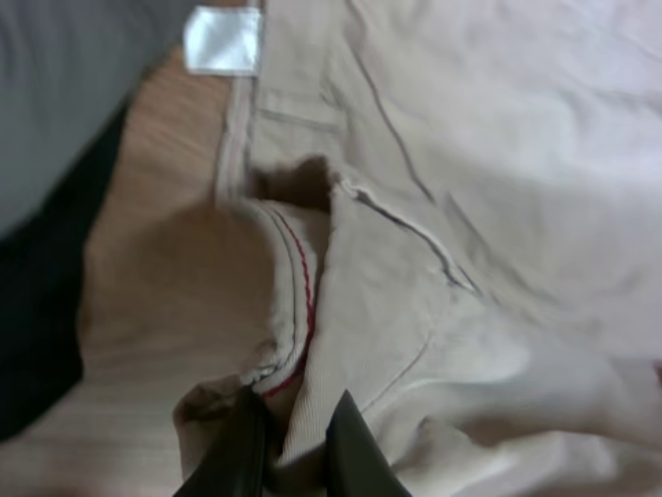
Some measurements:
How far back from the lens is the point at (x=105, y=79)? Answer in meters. Depth: 0.198m.
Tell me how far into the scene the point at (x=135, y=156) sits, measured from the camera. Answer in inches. About 9.7in.
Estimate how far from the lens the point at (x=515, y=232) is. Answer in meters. Close to 0.318m.
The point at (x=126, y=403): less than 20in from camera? Yes
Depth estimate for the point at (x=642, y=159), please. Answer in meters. Around 0.350m.
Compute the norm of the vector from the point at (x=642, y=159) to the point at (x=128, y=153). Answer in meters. 0.362m or so.
